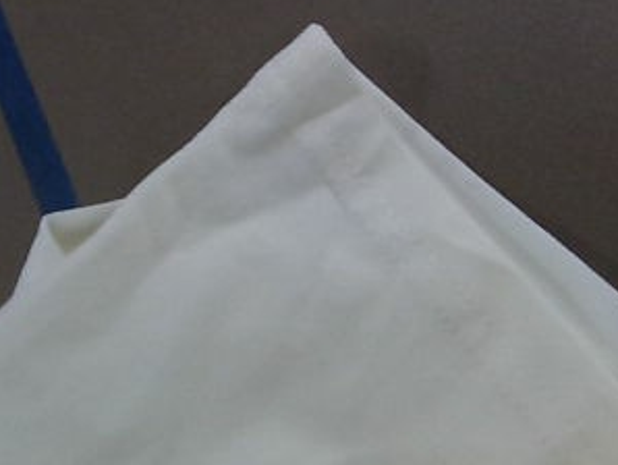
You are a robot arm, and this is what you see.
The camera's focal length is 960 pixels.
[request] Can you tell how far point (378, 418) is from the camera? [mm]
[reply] It's 203 mm away.
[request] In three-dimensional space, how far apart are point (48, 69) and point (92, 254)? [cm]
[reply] They're about 5.4 cm apart.
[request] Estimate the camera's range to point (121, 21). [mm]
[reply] 232 mm from the camera.
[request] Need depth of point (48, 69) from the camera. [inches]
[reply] Approximately 9.3 in.
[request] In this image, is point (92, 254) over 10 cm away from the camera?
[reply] Yes
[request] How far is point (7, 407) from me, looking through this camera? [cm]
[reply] The depth is 21.2 cm.
